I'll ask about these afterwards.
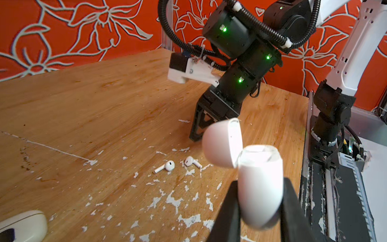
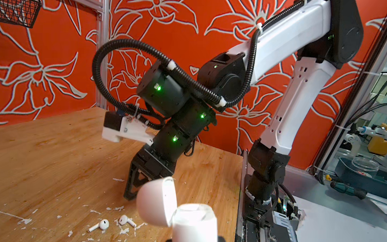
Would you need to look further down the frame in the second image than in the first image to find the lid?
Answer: Yes
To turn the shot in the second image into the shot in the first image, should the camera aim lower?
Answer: Yes
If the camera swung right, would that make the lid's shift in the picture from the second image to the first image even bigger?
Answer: No
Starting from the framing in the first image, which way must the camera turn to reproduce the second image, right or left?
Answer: Right
